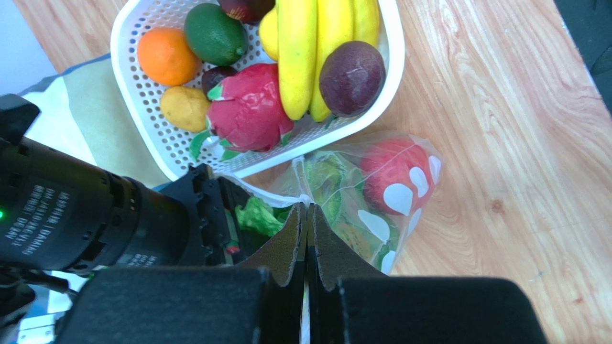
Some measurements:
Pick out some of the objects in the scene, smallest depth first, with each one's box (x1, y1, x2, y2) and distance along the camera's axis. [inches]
yellow banana: [276, 0, 317, 120]; 10.2 in
yellow banana: [310, 0, 354, 122]; 10.7 in
yellow banana: [353, 0, 380, 48]; 11.2 in
yellow banana: [259, 7, 278, 61]; 12.0 in
red fruit: [207, 64, 294, 152]; 13.0 in
green avocado: [184, 3, 248, 66]; 13.9 in
orange fruit: [137, 27, 201, 86]; 15.2 in
yellow potato: [160, 86, 210, 132]; 15.8 in
white plastic basket: [110, 0, 405, 181]; 17.2 in

